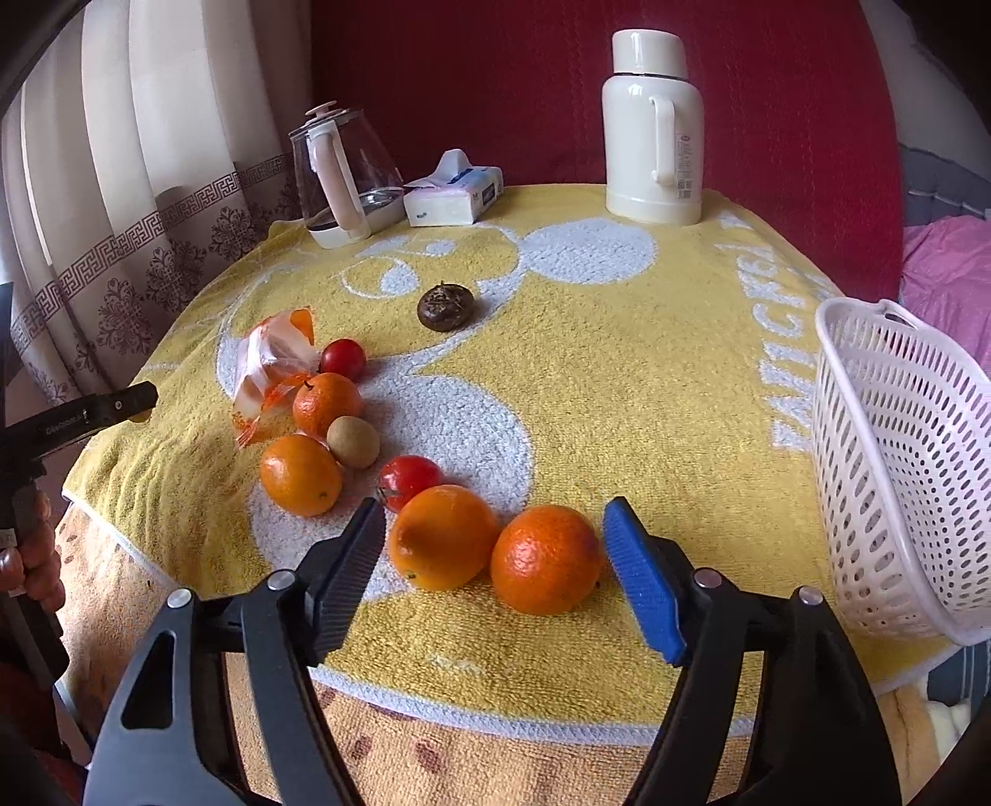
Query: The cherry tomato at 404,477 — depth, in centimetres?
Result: 15.6
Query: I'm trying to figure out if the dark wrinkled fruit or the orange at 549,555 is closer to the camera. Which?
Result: orange
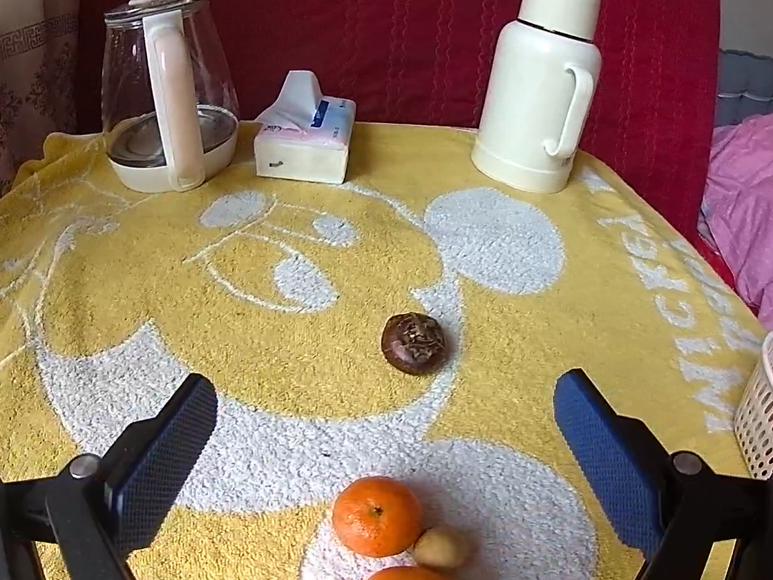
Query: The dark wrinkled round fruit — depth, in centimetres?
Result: 24.9
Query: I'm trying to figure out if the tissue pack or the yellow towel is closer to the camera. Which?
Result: yellow towel
